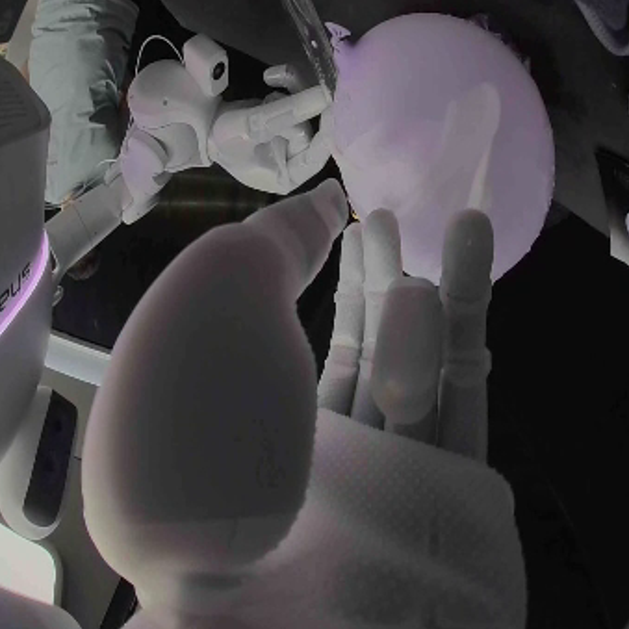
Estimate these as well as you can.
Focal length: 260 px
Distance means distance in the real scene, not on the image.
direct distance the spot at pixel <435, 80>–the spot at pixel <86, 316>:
183 centimetres.
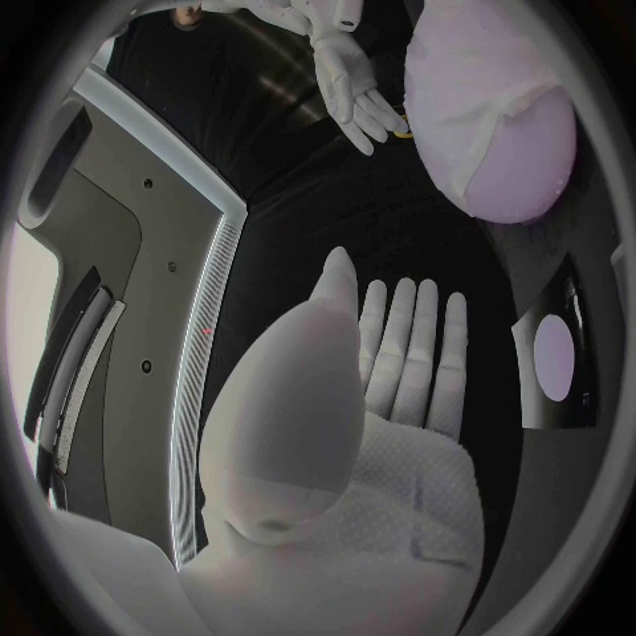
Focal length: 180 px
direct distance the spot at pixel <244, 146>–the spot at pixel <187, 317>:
113 centimetres.
